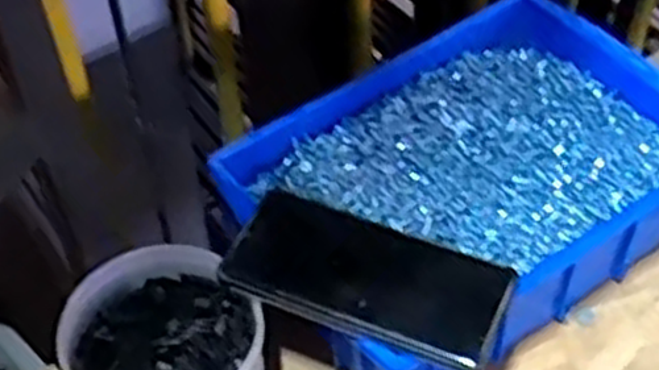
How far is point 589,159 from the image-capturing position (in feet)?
2.23

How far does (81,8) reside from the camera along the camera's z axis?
0.75 metres

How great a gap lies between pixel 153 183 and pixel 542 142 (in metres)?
0.38

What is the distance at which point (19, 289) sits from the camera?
0.77 m

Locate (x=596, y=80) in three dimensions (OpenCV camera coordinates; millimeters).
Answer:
(191, -74, 720)

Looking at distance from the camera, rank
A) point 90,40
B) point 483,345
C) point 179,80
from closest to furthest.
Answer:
point 483,345 → point 90,40 → point 179,80

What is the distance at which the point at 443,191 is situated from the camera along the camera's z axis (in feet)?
2.15

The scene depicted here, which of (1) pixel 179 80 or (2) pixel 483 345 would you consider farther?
(1) pixel 179 80

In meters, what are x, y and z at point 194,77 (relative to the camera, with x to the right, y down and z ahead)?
(-0.119, -0.095, 0.870)

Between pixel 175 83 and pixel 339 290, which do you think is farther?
pixel 175 83

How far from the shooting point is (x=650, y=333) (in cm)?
64.7

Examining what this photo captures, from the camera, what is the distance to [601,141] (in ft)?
2.25

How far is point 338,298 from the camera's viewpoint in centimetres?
55.5

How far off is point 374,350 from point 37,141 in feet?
0.70

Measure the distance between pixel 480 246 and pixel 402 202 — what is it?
0.199ft

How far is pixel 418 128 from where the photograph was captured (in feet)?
2.27

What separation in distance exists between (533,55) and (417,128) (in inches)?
4.73

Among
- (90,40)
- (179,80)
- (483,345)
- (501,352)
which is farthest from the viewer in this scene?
(179,80)

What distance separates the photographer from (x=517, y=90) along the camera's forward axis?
72.6 cm

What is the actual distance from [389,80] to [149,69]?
23.8 cm

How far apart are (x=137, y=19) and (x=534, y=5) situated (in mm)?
314

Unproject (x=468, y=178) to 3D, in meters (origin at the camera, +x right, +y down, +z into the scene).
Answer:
(0.093, -0.004, 0.667)

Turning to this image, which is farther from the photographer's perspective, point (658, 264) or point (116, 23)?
point (116, 23)
